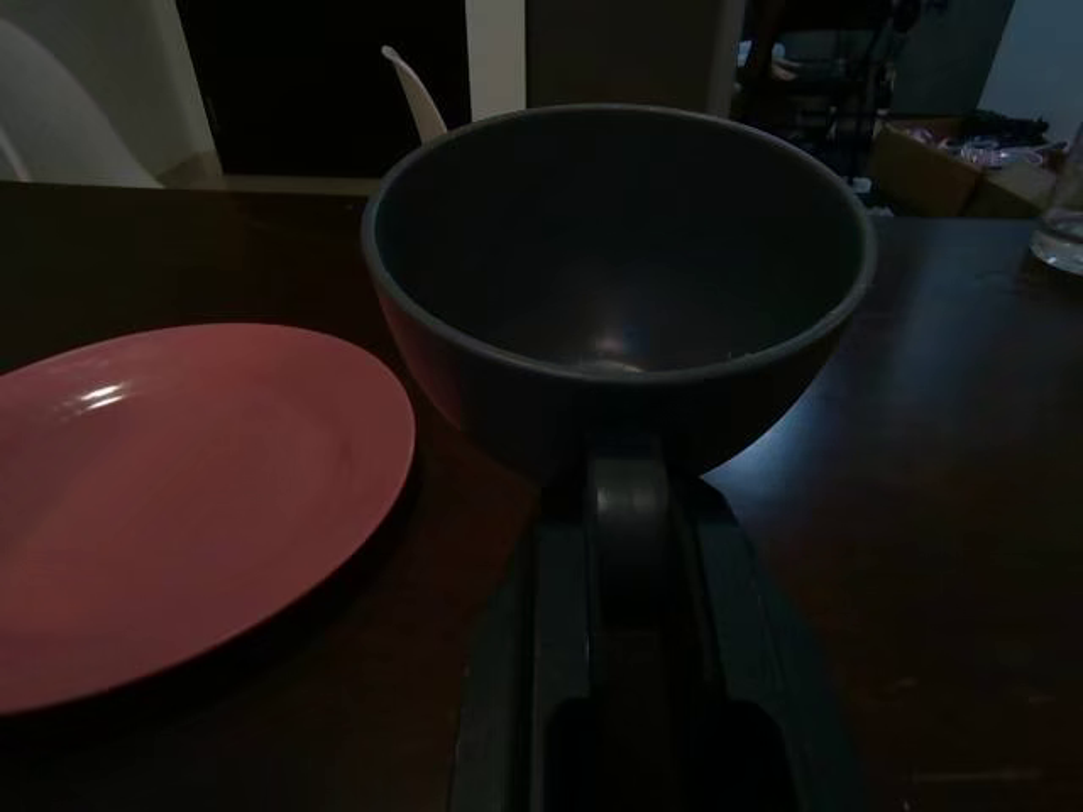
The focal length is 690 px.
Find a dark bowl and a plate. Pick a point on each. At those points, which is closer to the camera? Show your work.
Dark bowl: pixel (588, 269), depth: about 17.8 cm
Plate: pixel (193, 472), depth: about 24.8 cm
Comparison: 17.8 < 24.8
Closer: dark bowl
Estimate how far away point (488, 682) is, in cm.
6.9
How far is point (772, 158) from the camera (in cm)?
14.7
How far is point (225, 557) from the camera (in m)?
0.21
